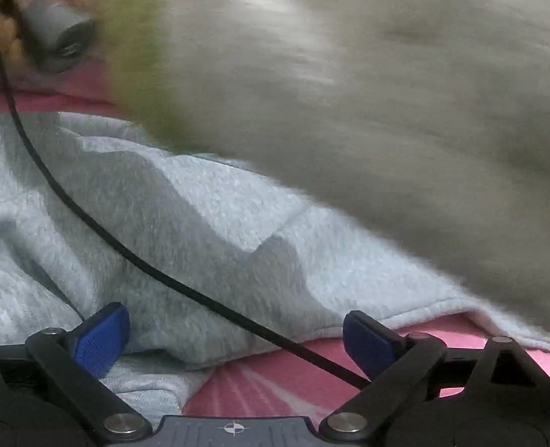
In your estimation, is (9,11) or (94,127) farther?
(94,127)

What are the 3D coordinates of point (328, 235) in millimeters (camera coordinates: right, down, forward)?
(37, 8, 257)

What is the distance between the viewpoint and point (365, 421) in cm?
6.4

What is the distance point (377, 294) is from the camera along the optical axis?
23.1 cm

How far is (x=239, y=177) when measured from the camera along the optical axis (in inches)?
11.74

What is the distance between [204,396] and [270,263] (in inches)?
3.35

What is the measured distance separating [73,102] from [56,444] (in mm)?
273

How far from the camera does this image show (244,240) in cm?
22.3

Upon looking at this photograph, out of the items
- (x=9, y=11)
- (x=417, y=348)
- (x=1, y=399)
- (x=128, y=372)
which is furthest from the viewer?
(x=9, y=11)

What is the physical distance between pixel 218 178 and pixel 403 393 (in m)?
0.232

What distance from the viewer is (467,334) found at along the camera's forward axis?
241 millimetres

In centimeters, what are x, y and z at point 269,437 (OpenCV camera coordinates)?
(0.0, 3.9, 6.0)

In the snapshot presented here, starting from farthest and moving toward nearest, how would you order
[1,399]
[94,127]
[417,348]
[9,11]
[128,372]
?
[94,127]
[9,11]
[128,372]
[417,348]
[1,399]

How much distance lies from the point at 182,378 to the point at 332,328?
0.261ft

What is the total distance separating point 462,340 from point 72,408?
247mm

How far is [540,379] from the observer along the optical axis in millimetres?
70

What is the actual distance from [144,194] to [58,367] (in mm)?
148

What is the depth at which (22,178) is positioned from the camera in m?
0.176

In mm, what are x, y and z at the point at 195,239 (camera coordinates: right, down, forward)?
(-42, 8, 197)

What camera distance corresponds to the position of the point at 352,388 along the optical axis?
16.3cm

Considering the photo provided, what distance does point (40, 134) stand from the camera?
206 mm

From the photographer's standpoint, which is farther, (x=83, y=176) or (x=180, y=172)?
(x=180, y=172)

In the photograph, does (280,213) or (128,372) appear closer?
(128,372)
